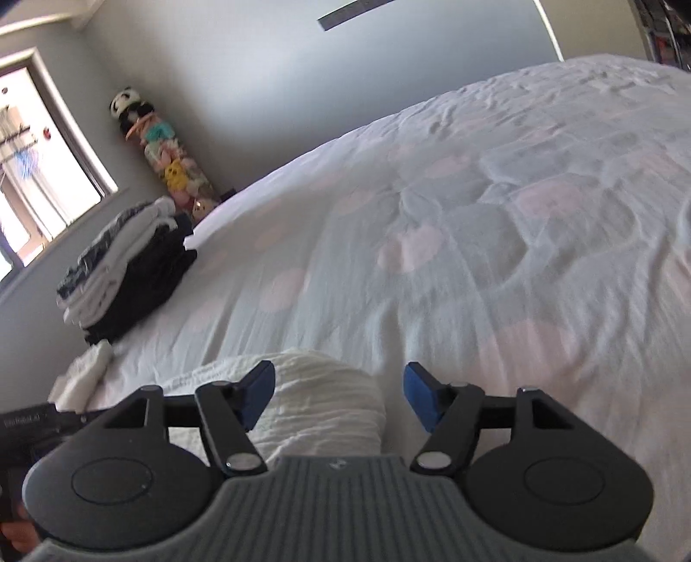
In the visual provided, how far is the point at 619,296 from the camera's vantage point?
147mm

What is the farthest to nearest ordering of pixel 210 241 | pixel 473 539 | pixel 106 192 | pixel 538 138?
1. pixel 106 192
2. pixel 210 241
3. pixel 538 138
4. pixel 473 539

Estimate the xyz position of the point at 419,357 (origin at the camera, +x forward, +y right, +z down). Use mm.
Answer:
(205, 51, 43)

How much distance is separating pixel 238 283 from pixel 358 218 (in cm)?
19.4

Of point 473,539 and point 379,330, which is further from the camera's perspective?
point 379,330

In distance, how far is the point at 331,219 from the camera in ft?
1.491

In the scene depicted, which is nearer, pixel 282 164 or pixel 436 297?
pixel 436 297

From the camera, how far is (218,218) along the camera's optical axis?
0.955m

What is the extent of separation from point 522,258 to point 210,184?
7.376 ft

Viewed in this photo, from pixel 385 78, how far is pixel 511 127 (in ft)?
4.545

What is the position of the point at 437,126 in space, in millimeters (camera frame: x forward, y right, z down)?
(589, 200, -342)

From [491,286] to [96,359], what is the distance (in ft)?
2.177

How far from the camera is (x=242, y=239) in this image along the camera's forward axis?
1.996 ft

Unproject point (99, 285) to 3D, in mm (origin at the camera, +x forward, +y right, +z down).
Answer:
(506, -473, -12)

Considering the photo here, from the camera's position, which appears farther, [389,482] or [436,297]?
[436,297]

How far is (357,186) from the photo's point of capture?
20.16 inches

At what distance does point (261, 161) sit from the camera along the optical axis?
6.241ft

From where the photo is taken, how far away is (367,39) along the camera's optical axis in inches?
52.80

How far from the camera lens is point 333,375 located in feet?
0.518

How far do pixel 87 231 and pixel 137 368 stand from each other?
4.811ft

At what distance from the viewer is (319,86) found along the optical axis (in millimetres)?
1555

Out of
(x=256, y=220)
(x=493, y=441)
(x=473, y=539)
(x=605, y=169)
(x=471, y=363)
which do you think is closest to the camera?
(x=473, y=539)

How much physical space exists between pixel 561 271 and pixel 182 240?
2.473ft
